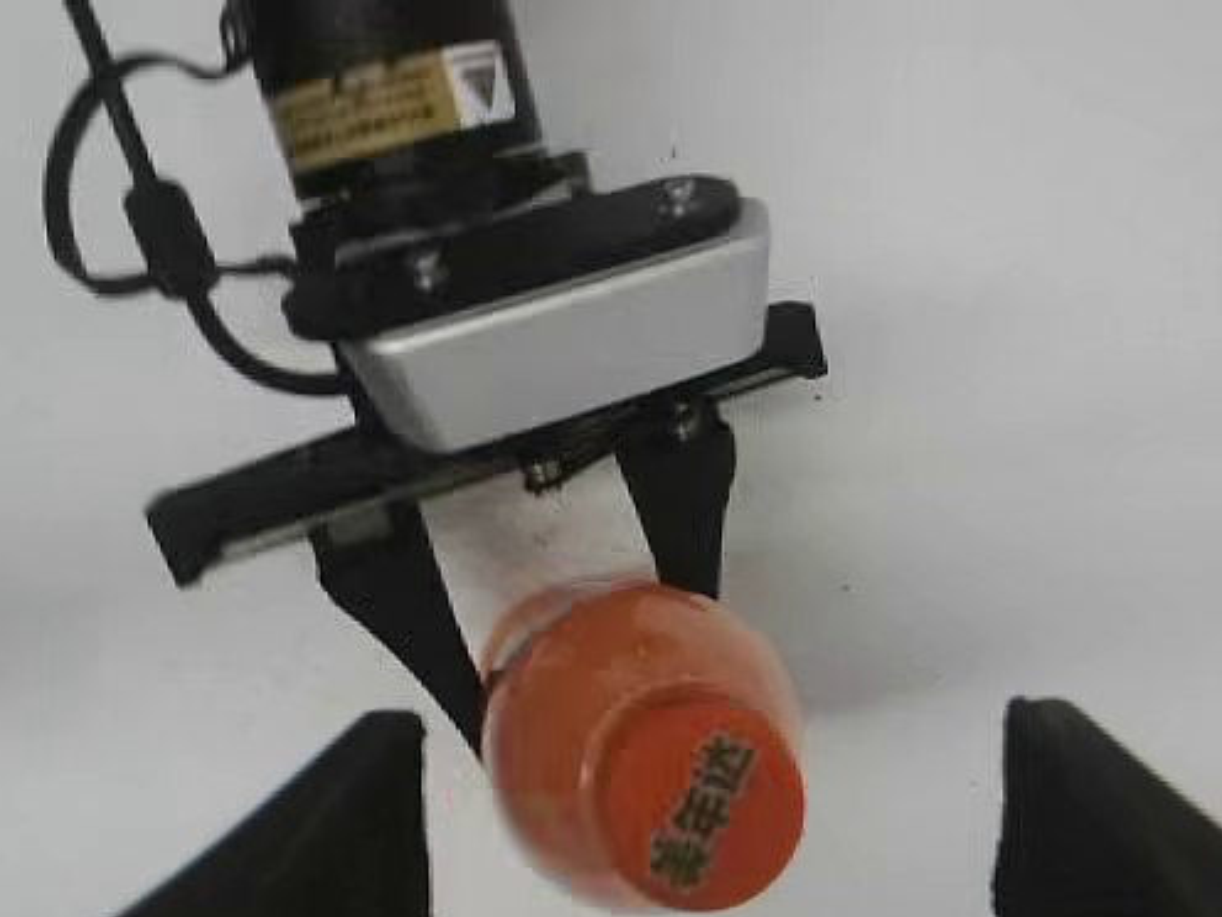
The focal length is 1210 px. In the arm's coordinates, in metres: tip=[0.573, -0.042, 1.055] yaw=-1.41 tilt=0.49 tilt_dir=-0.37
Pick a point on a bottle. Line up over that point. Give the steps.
Bottle: at (644, 716)
Going straight down, the gripper lands at: (607, 713)
Offset right in the image ~ 0.004 m
Offset up in the image ~ 0.000 m
Image right, in the arm's axes = (cos(yaw), sin(yaw)) = (cos(-1.41), sin(-1.41)) = (0.160, -0.987)
Image up, in the arm's axes = (-sin(yaw), cos(yaw)) = (0.987, 0.160)
Move = offset right * image right + offset up * image up = 0.004 * (0.160, -0.987) + 0.000 * (0.987, 0.160) = (0.001, -0.004) m
Target = tip + move = (0.573, -0.042) + (0.001, -0.004) = (0.574, -0.046) m
Distance to move = sqrt(0.001**2 + (-0.004)**2) = 0.004 m
Lined up before the move (within 0.02 m)? 0.004 < 0.02, so yes
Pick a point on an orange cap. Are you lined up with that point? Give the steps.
Orange cap: at (698, 790)
Going straight down, the gripper lands at: (607, 713)
Offset right in the image ~ 0.010 m
Offset up in the image ~ -0.010 m
Image right, in the arm's axes = (cos(yaw), sin(yaw)) = (cos(-1.41), sin(-1.41)) = (0.160, -0.987)
Image up, in the arm's axes = (-sin(yaw), cos(yaw)) = (0.987, 0.160)
Move = offset right * image right + offset up * image up = 0.010 * (0.160, -0.987) + (-0.010) * (0.987, 0.160) = (-0.008, -0.011) m
Target = tip + move = (0.573, -0.042) + (-0.008, -0.011) = (0.565, -0.053) m
Distance to move = sqrt((-0.008)**2 + (-0.011)**2) = 0.014 m
Lined up (within 0.02 m)? 0.014 < 0.02, so yes
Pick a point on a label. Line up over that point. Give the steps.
Label: at (365, 112)
Going straight down, the gripper lands at: (607, 713)
Offset right in the image ~ -0.034 m
Offset up in the image ~ 0.112 m
Image right, in the arm's axes = (cos(yaw), sin(yaw)) = (cos(-1.41), sin(-1.41)) = (0.160, -0.987)
Image up, in the arm's axes = (-sin(yaw), cos(yaw)) = (0.987, 0.160)
Move = offset right * image right + offset up * image up = -0.034 * (0.160, -0.987) + 0.112 * (0.987, 0.160) = (0.105, 0.051) m
Target = tip + move = (0.573, -0.042) + (0.105, 0.051) = (0.678, 0.009) m
Distance to move = sqrt(0.105**2 + 0.051**2) = 0.117 m
Lined up before the move (within 0.02 m)? 0.117 >= 0.02, so no
